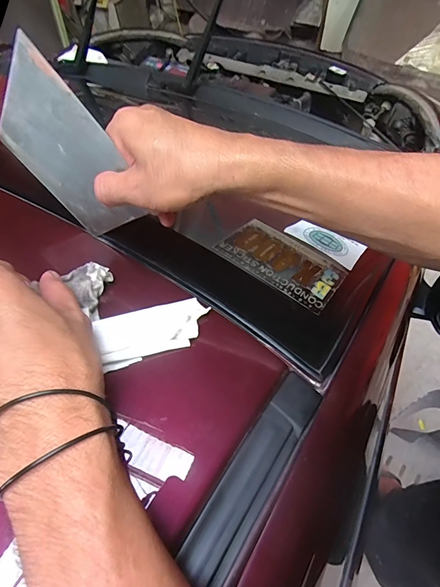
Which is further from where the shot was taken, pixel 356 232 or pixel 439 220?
pixel 356 232

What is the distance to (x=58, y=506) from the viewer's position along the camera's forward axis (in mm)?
156

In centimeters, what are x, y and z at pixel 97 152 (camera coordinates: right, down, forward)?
(-9.9, -11.4, 29.7)

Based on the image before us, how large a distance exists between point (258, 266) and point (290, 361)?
11.7 centimetres

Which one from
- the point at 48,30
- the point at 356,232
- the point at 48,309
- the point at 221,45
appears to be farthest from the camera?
the point at 48,30

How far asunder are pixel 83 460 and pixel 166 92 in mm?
1146

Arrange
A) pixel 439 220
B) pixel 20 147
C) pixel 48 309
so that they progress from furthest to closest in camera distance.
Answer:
pixel 20 147
pixel 439 220
pixel 48 309

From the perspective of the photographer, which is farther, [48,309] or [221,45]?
[221,45]

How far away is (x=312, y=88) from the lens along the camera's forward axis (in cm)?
140.8

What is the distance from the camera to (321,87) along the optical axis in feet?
4.566

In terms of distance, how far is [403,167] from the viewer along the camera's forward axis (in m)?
0.242

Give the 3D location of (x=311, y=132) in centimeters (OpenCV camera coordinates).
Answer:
(26.1, -45.1, 101.8)

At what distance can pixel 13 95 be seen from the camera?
11.35 inches

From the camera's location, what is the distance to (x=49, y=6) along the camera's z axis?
78.02 inches

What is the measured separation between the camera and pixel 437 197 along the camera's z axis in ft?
0.774

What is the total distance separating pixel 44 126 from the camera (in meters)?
0.297

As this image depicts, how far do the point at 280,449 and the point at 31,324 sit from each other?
187 mm

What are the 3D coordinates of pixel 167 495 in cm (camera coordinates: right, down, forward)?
(-5.6, 22.0, 36.5)

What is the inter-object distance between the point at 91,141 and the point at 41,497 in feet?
0.834

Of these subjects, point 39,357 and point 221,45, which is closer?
point 39,357

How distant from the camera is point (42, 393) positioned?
0.180 metres

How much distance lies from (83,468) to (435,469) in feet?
4.233
